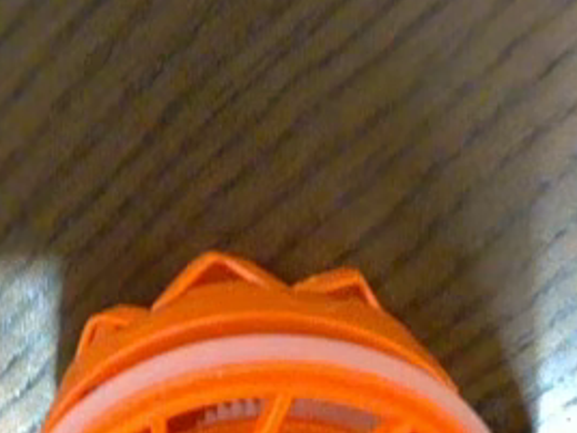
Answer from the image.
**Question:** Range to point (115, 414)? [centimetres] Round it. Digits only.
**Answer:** 6

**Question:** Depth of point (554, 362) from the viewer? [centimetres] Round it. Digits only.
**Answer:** 9

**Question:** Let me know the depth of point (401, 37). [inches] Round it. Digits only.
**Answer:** 3

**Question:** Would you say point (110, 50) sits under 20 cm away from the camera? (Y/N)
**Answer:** Y.

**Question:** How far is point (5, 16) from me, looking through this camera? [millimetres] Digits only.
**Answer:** 68

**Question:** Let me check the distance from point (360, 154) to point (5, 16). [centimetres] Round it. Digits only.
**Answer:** 4

